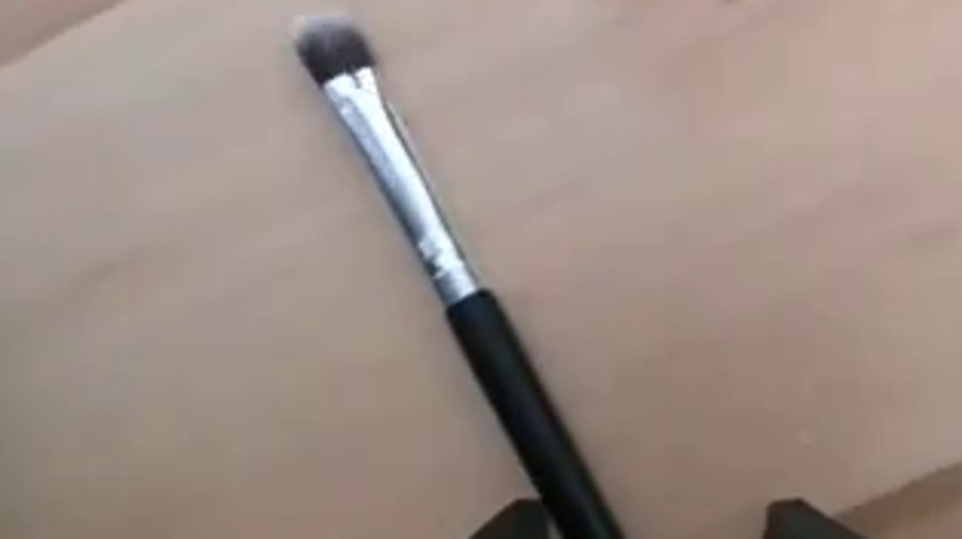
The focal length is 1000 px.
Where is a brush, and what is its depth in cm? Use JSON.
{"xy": [332, 47], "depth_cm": 11.3}
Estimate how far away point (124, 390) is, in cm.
11.6
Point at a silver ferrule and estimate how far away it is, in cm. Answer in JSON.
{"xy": [366, 111], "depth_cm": 11.2}
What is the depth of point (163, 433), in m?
0.12
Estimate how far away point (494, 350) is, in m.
0.11
